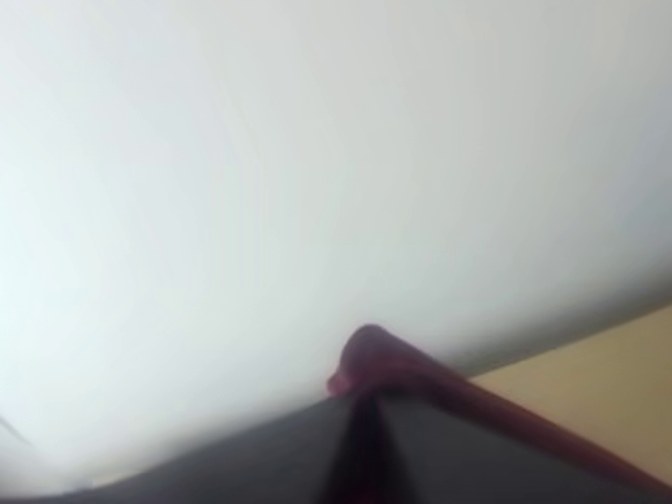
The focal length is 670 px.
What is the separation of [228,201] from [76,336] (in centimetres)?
41.4

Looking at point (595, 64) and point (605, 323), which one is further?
point (605, 323)

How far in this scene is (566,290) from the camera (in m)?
0.694

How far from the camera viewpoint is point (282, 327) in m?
0.827

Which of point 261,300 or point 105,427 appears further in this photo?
point 105,427

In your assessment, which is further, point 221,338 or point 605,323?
point 221,338

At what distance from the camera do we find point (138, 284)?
84.2 centimetres

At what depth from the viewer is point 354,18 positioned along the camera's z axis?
1.806 ft

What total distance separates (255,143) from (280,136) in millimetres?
29

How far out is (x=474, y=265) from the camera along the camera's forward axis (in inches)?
27.54

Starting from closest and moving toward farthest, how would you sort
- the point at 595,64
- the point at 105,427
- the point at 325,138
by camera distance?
the point at 595,64, the point at 325,138, the point at 105,427

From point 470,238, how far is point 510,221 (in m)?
0.048

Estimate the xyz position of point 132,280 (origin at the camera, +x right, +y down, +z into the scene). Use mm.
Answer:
(-266, 38, 838)

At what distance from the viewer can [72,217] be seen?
789 millimetres

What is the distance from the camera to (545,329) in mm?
736

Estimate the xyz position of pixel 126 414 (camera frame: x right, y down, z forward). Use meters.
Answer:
(-0.357, 0.275, 1.067)

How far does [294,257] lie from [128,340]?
1.106 feet

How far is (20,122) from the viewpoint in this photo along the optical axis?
0.709m

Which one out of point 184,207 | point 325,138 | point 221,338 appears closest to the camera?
point 325,138

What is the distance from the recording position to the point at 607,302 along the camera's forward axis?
0.692 metres

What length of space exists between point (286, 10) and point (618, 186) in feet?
1.158

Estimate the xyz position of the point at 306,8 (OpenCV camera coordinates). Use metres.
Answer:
(-0.028, -0.212, 0.553)

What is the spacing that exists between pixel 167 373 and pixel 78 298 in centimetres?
17.5
